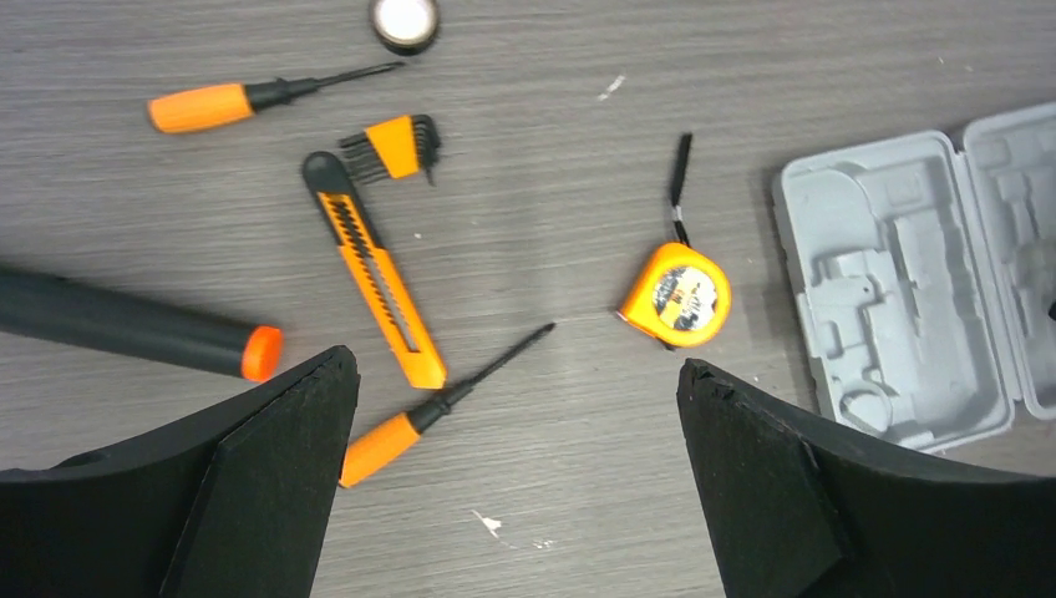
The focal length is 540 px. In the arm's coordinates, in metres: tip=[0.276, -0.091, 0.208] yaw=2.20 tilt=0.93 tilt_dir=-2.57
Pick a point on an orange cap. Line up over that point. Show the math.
Orange cap: at (262, 354)
Going straight down, the gripper lands at: (496, 347)
Error right in the image ~ -0.132 m
Error up in the image ~ -0.003 m
Image right, in the arm's axes = (cos(yaw), sin(yaw)) = (cos(2.20), sin(2.20)) = (-0.589, 0.808)
Image up, in the arm's axes = (-sin(yaw), cos(yaw)) = (-0.808, -0.589)
Move = error right * image right + error up * image up = -0.132 * (-0.589, 0.808) + (-0.003) * (-0.808, -0.589) = (0.080, -0.105) m
New position = tip + move = (0.276, -0.091) + (0.080, -0.105) = (0.356, -0.196) m
Length of the move = sqrt(0.080**2 + (-0.105)**2) = 0.132 m
Lined up already (within 0.02 m)? 0.132 >= 0.02, so no
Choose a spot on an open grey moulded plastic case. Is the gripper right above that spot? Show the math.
Open grey moulded plastic case: at (909, 274)
Going straight down, the gripper lands at: (496, 347)
Error right in the image ~ 0.271 m
Error up in the image ~ 0.046 m
Image right, in the arm's axes = (cos(yaw), sin(yaw)) = (cos(2.20), sin(2.20)) = (-0.589, 0.808)
Image up, in the arm's axes = (-sin(yaw), cos(yaw)) = (-0.808, -0.589)
Move = error right * image right + error up * image up = 0.271 * (-0.589, 0.808) + 0.046 * (-0.808, -0.589) = (-0.197, 0.192) m
New position = tip + move = (0.276, -0.091) + (-0.197, 0.192) = (0.079, 0.101) m
Length of the move = sqrt((-0.197)**2 + 0.192**2) = 0.275 m
Lined up (within 0.02 m)? 0.275 >= 0.02, so no
